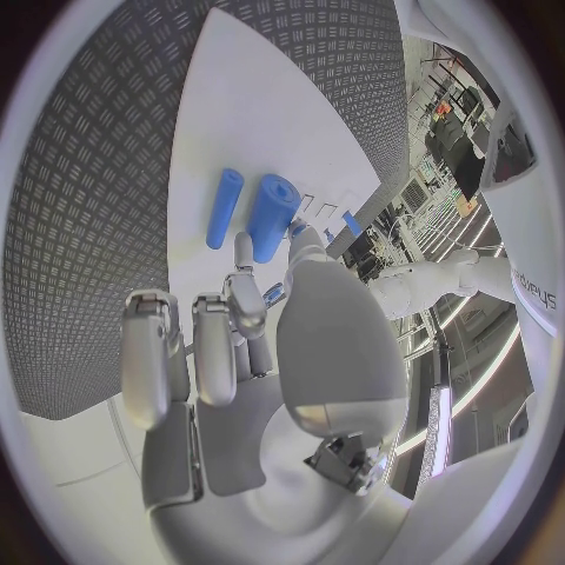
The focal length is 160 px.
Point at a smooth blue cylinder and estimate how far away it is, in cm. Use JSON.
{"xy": [230, 185], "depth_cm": 9.1}
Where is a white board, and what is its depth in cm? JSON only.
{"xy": [246, 106], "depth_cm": 6.9}
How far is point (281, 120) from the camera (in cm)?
8.7
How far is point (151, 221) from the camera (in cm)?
8.7
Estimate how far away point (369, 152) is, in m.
0.174
